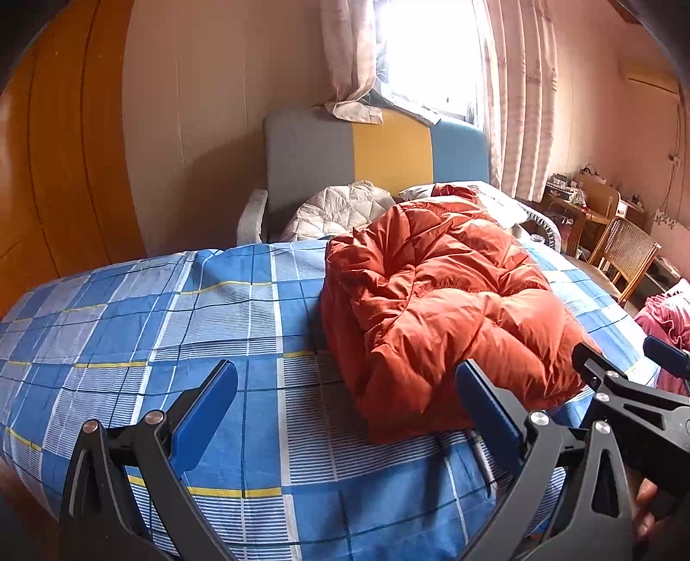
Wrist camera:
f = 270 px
[INFO] depth to the spot at pixel x=349, y=319: 0.249 m.
[INFO] more distant of the spot at pixel x=373, y=369 / the spot at pixel x=238, y=312: The spot at pixel x=238, y=312.
[INFO] deeper object, the spot at pixel x=390, y=301 vs the spot at pixel x=304, y=157: The spot at pixel x=304, y=157.
[INFO] farther item, the spot at pixel x=505, y=379 vs the spot at pixel x=446, y=86: The spot at pixel x=446, y=86.
[INFO] est. distance the spot at pixel x=349, y=319 to the spot at pixel x=373, y=369: 0.079 m.
